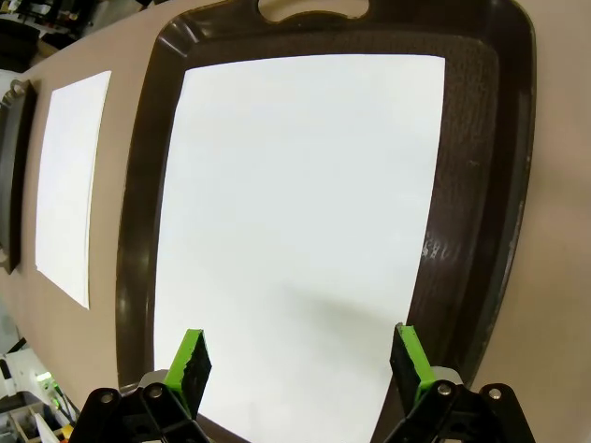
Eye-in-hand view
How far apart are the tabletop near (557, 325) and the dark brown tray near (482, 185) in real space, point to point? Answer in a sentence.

A string stretched from the tabletop near (557, 325) to the dark brown tray near (482, 185) would measure 9.1 cm.

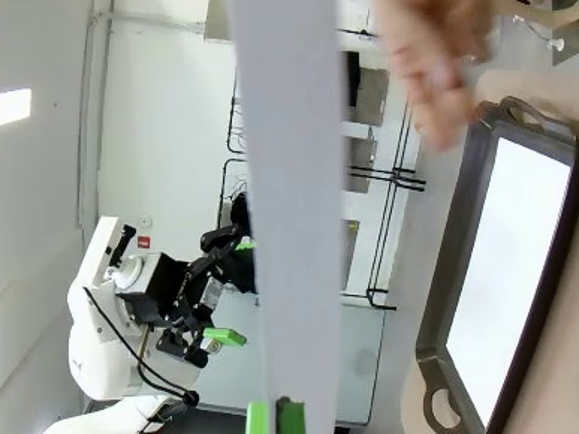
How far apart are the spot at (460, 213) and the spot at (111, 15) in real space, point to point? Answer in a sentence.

A string stretched from the spot at (460, 213) to the spot at (111, 15) would measure 418.1 cm.

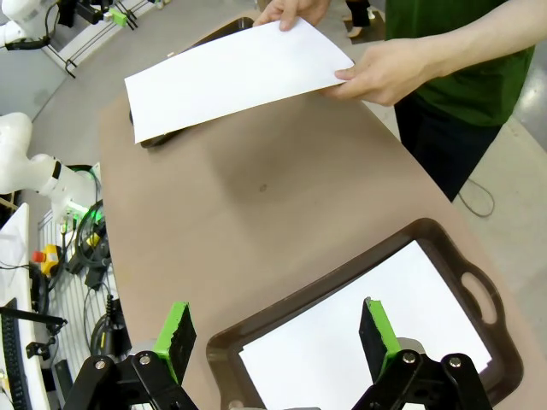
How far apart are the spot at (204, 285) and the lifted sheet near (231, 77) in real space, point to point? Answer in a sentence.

A string stretched from the spot at (204, 285) to the lifted sheet near (231, 77) would measure 32.9 cm.

